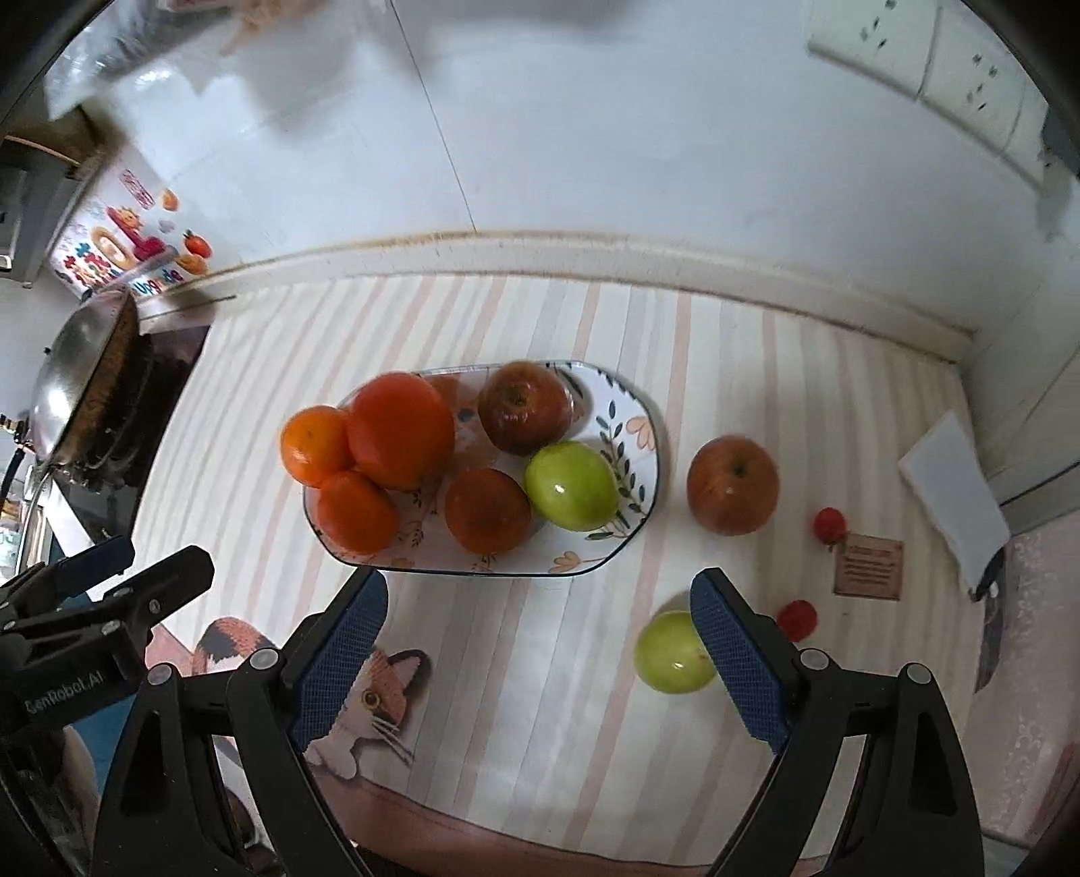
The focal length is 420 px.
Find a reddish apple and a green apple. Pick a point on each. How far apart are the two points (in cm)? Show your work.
Reddish apple: at (733, 482), depth ≈ 23.0 cm
Green apple: at (572, 488), depth ≈ 24.6 cm
Offset in the image plane ≈ 9.7 cm
Depth offset = 24.6 - 23.0 = 1.6 cm
Total distance = √(offset in the image plane² + depth offset²) = √(9.7² + 1.6²) = 9.8 cm
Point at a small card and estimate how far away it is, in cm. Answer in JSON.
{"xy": [868, 561], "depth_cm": 24.4}
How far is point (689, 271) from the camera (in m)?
0.334
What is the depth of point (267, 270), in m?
0.433
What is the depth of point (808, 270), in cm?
29.4
